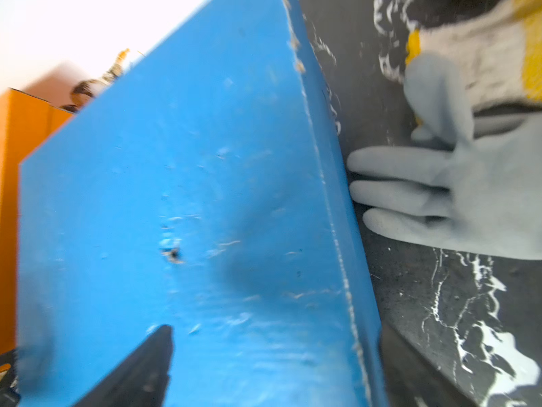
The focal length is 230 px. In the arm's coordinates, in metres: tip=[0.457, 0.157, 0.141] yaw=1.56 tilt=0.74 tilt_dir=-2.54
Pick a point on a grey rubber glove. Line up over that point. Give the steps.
Grey rubber glove: pixel (513, 195)
Where the gripper would land: (284, 330)
Gap right in the picture ≈ 0.108 m
Gap up in the picture ≈ 0.062 m
Picture right, in the arm's axes = (cos(yaw), sin(yaw)) = (cos(1.56), sin(1.56)) = (0.011, 1.000)
Picture up, in the arm's axes = (-sin(yaw), cos(yaw)) = (-1.000, 0.011)
Move = gap right · picture right + gap up · picture up = 0.108 · (0.011, 1.000) + 0.062 · (-1.000, 0.011) = (-0.061, 0.109) m
Goal = tip + move = (0.457, 0.157) + (-0.061, 0.109) = (0.396, 0.266) m
Distance to move = √((-0.061)² + 0.109²) = 0.125 m
Lined up before the move (within 0.02 m)? 0.125 ≥ 0.02, so no
